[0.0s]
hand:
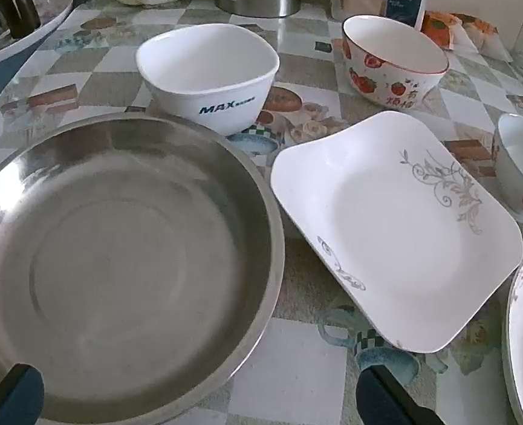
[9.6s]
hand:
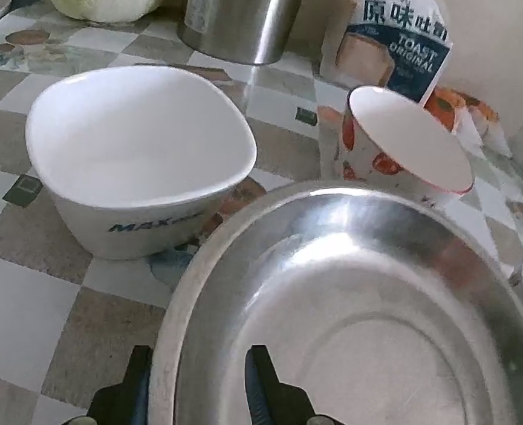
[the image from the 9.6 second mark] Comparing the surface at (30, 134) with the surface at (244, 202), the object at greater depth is the surface at (244, 202).
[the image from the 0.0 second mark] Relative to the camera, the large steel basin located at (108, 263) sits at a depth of 0.234 m.
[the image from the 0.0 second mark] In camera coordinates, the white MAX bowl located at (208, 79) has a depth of 0.352 m.
